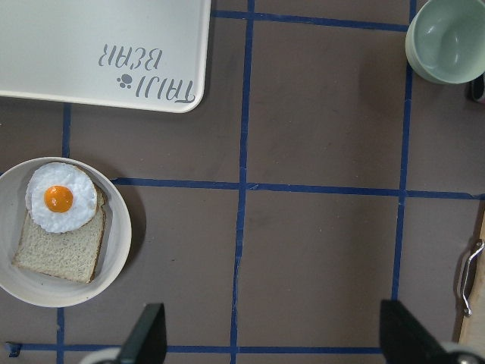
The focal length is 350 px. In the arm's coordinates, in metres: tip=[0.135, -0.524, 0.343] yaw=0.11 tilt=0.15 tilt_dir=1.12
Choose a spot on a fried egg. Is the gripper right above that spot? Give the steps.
Fried egg: at (61, 196)
Going straight down, the gripper lands at: (234, 225)
Offset right in the image ≈ -0.223 m
Offset up in the image ≈ 0.049 m
Image right, in the arm's axes = (cos(yaw), sin(yaw)) = (cos(0.11), sin(0.11)) = (0.994, 0.110)
Image up, in the arm's axes = (-sin(yaw), cos(yaw)) = (-0.110, 0.994)
Move = offset right × image right + offset up × image up = -0.223 × (0.994, 0.110) + 0.049 × (-0.110, 0.994) = (-0.227, 0.024) m
Target = tip + move = (0.135, -0.524) + (-0.227, 0.024) = (-0.092, -0.500) m
Length of the move = √((-0.227)² + 0.024²) = 0.228 m
Lined up (within 0.02 m)? 0.228 ≥ 0.02, so no
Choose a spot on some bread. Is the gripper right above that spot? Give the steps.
Bread: at (68, 254)
Going straight down, the gripper lands at: (234, 225)
Offset right in the image ≈ -0.224 m
Offset up in the image ≈ -0.030 m
Image right, in the arm's axes = (cos(yaw), sin(yaw)) = (cos(0.11), sin(0.11)) = (0.994, 0.110)
Image up, in the arm's axes = (-sin(yaw), cos(yaw)) = (-0.110, 0.994)
Move = offset right × image right + offset up × image up = -0.224 × (0.994, 0.110) + (-0.030) × (-0.110, 0.994) = (-0.219, -0.054) m
Target = tip + move = (0.135, -0.524) + (-0.219, -0.054) = (-0.084, -0.578) m
Length of the move = √((-0.219)² + (-0.054)²) = 0.226 m
Lined up (within 0.02 m)? 0.226 ≥ 0.02, so no
